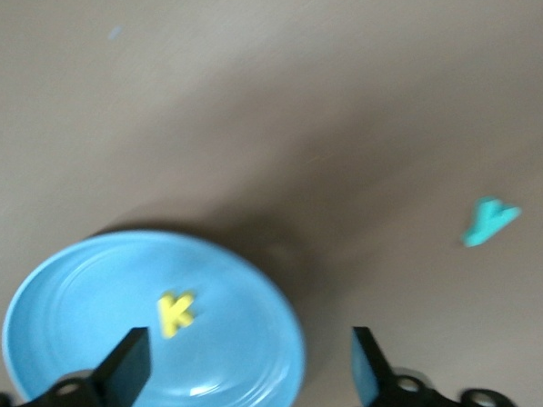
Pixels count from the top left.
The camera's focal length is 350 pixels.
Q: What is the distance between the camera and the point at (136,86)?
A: 19.8 cm.
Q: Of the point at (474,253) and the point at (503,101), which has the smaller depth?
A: The point at (503,101).
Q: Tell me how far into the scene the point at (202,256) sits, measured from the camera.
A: 22.0 cm.
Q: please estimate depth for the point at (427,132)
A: 20.9 cm.
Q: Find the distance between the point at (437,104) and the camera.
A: 20.4 cm.
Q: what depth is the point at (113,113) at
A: 20.3 cm.
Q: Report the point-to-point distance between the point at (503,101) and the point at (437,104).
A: 3.9 cm.
